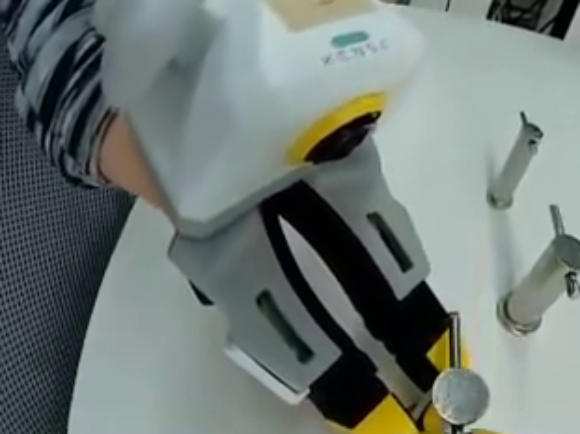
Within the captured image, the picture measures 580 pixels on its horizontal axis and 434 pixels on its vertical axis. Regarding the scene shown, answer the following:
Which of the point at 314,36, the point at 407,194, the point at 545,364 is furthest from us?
the point at 407,194

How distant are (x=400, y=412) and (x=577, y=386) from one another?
0.377ft

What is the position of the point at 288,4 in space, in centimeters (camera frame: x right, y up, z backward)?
(-0.4, 4.3, -7.4)

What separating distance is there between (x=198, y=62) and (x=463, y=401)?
0.402ft

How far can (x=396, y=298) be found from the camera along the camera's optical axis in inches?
5.59

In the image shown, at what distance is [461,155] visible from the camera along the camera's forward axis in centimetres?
26.9

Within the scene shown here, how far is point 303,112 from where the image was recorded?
7.7 centimetres

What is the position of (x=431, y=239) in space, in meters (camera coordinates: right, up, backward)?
(0.084, -0.013, -0.223)

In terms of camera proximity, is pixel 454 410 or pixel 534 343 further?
pixel 534 343

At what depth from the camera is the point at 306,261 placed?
221mm

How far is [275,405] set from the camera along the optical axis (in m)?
0.17

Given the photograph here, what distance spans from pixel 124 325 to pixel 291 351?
0.13 metres

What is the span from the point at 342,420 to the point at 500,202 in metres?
0.18

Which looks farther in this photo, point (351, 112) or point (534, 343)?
point (534, 343)

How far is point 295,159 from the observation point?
0.306 feet

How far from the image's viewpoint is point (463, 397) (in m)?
0.11

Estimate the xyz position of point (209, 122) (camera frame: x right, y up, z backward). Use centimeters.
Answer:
(-1.7, 1.9, -7.8)

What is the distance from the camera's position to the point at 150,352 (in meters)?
0.20

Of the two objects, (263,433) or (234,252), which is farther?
(263,433)

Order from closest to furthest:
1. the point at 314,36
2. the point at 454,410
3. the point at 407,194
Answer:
the point at 314,36
the point at 454,410
the point at 407,194

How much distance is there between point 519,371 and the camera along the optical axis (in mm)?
164

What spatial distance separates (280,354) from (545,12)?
247.0 centimetres

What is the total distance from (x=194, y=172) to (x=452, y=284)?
16.7 centimetres
